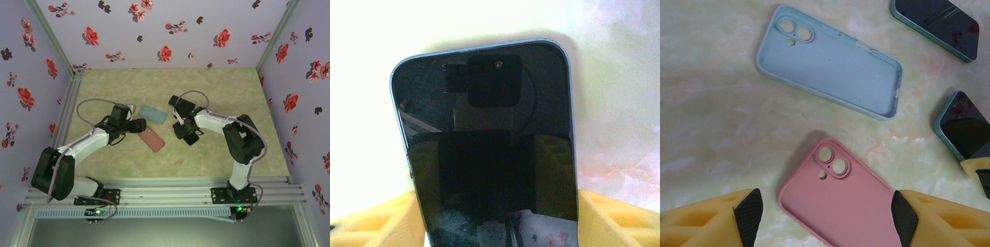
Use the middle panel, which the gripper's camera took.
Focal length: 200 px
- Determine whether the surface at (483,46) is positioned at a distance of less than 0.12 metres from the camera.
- yes
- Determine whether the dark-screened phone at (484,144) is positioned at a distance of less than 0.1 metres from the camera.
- yes
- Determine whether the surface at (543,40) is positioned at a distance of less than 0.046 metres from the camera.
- no
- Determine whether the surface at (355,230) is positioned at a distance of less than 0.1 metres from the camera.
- yes
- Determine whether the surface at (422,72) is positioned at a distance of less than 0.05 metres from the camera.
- no
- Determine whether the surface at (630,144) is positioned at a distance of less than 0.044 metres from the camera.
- no
